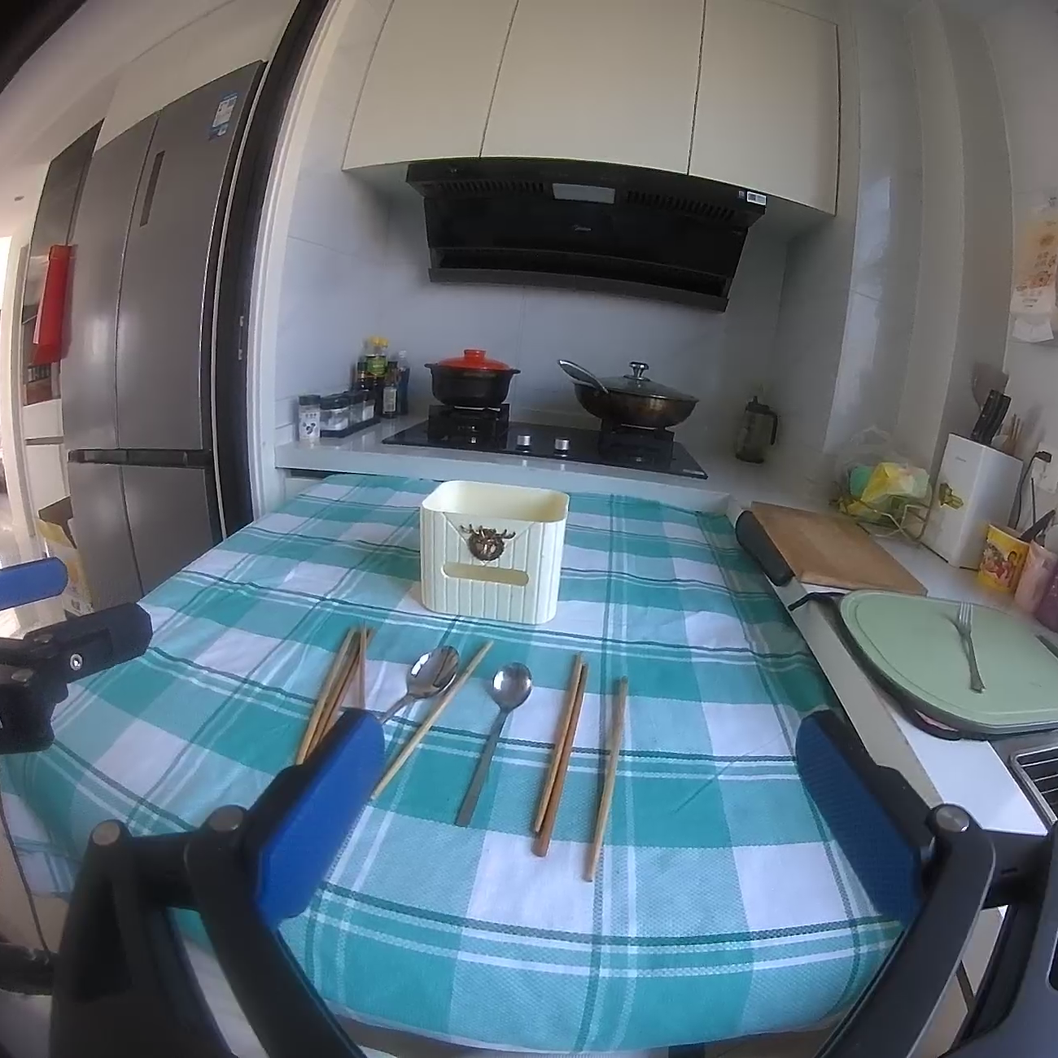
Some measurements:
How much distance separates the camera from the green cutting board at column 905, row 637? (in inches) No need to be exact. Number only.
19
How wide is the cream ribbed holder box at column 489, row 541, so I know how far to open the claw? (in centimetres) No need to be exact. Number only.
16
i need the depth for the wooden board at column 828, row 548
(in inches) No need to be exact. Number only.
28
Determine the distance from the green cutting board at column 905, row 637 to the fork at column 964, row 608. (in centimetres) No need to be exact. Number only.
16
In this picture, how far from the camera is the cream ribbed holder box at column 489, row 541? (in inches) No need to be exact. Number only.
21
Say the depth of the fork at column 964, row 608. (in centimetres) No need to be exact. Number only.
53
